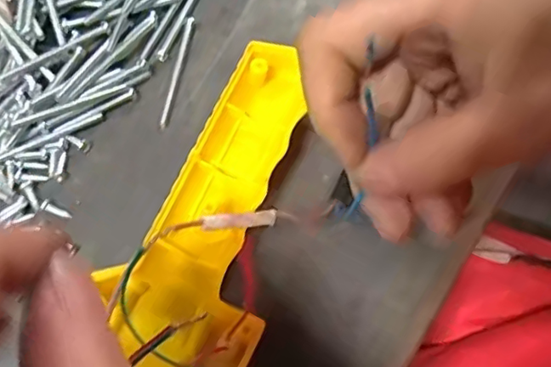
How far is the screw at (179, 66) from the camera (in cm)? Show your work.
Opposite edges: (191, 16), (162, 129)
Actual size ≈ 5.5 cm
Size in pixels = √((191 − 162)² + (129 − 16)²) = 117 px
Focal length ≈ 570 px
Depth = focal length × actual size / size in pixels = 570 × 5.5 / 117 = 26.8 cm
